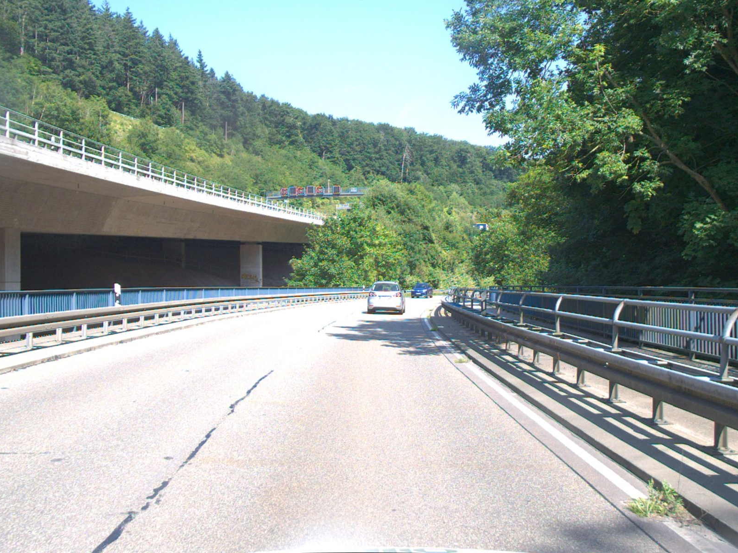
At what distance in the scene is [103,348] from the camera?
1524 centimetres

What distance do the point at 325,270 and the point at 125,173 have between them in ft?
93.8

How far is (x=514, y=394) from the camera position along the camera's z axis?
10.4 m

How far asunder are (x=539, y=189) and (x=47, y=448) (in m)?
27.4

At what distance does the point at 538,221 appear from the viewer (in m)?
33.2

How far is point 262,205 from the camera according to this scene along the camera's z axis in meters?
75.8

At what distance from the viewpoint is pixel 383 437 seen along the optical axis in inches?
288

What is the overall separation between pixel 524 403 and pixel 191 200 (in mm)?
46024

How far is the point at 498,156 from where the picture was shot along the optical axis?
41.0 ft

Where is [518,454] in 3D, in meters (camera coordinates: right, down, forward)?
(1.35, 1.53, 6.75)

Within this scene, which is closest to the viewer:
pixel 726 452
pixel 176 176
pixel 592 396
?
pixel 726 452

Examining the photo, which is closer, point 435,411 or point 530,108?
point 435,411

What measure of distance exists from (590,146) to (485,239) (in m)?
32.5

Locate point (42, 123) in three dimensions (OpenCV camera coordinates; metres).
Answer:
(-13.81, -6.19, 31.31)

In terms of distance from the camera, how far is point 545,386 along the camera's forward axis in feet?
35.1

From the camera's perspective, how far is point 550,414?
28.7ft

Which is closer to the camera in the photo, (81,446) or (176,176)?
(81,446)

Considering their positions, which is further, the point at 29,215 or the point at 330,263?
the point at 330,263

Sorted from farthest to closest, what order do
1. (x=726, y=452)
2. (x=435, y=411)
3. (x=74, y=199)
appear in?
(x=74, y=199), (x=435, y=411), (x=726, y=452)

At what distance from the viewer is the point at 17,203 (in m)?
37.7

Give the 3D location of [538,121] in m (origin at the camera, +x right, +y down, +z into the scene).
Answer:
(3.01, -2.64, 13.31)

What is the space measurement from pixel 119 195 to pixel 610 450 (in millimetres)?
44181

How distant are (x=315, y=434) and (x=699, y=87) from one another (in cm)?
1234
